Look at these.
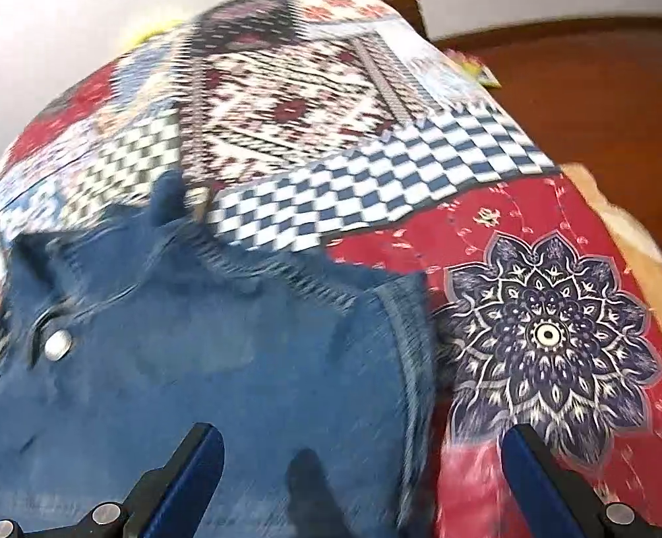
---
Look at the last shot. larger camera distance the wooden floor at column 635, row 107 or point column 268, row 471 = wooden floor at column 635, row 107
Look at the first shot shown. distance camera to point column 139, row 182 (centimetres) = 35
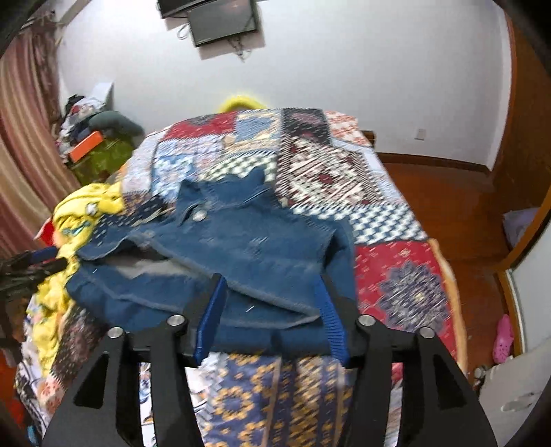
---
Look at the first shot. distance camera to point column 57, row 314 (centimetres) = 24
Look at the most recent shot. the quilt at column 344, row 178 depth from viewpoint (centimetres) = 44
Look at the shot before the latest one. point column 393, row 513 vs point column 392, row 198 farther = point column 392, row 198
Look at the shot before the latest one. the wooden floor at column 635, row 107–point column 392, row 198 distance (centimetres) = 114
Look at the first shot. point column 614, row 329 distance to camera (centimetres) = 15
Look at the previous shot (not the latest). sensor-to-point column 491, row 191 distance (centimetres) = 22
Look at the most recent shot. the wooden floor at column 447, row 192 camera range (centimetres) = 104
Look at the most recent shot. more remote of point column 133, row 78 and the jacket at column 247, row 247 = point column 133, row 78
